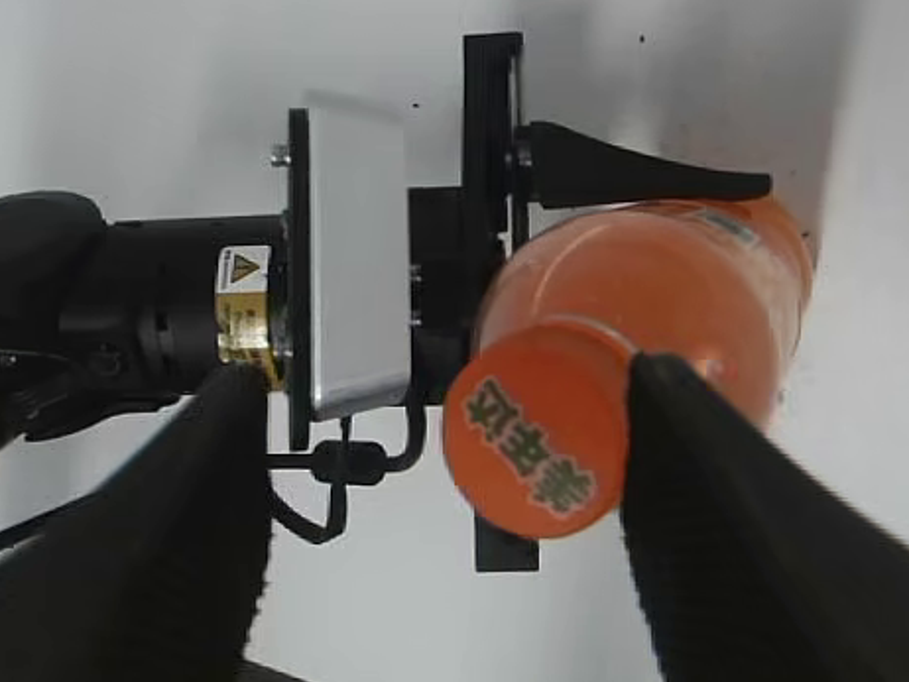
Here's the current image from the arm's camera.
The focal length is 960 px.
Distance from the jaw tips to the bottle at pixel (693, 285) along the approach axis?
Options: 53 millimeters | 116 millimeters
53 millimeters
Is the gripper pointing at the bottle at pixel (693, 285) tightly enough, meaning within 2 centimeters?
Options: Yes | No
No
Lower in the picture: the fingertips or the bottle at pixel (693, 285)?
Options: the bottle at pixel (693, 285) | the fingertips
the fingertips
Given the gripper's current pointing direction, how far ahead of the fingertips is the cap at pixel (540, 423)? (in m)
0.017 meters
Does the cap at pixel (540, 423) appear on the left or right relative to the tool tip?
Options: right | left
right
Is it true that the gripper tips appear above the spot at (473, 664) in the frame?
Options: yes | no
yes
